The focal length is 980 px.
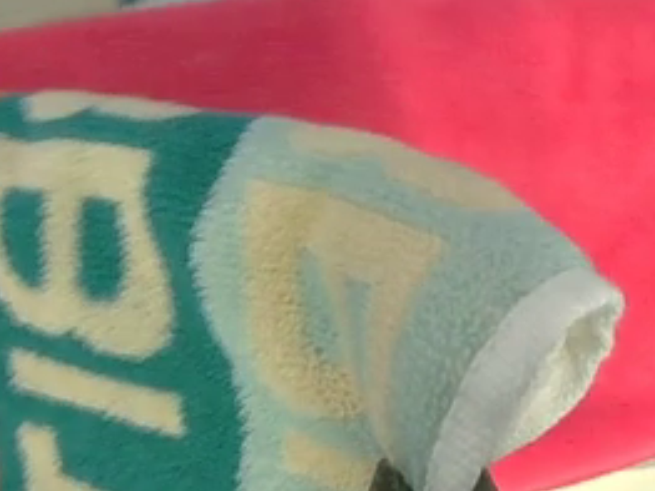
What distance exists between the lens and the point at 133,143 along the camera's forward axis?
181 millimetres

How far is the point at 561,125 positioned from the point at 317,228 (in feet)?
0.463

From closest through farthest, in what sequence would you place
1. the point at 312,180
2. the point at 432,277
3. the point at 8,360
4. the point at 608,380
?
the point at 432,277 < the point at 312,180 < the point at 8,360 < the point at 608,380

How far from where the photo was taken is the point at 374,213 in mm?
152

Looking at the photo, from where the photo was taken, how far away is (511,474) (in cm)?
27.6

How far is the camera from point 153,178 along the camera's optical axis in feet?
0.582

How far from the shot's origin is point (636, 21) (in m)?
0.277

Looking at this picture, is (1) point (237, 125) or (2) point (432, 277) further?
(1) point (237, 125)

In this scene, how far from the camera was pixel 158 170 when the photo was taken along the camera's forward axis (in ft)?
0.581

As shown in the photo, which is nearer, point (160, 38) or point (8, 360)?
point (8, 360)

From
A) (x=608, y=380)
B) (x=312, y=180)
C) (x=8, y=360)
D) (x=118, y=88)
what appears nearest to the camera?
(x=312, y=180)

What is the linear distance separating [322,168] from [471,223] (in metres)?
0.031

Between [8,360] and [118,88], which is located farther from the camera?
[118,88]

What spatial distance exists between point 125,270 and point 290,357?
38 millimetres

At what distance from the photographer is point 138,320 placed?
0.181 metres

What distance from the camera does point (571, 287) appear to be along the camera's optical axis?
0.130 metres

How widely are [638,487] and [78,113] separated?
0.959ft

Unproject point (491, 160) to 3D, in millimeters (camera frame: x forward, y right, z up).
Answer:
(276, 47, 24)

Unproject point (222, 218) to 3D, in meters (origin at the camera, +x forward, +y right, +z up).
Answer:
(0.169, -0.017, 0.004)

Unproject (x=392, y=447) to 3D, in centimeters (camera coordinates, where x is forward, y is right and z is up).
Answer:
(13.6, 0.9, -2.8)

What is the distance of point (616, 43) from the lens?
0.908 ft

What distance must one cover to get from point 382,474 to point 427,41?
165 mm

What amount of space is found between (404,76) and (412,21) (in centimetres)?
1.5
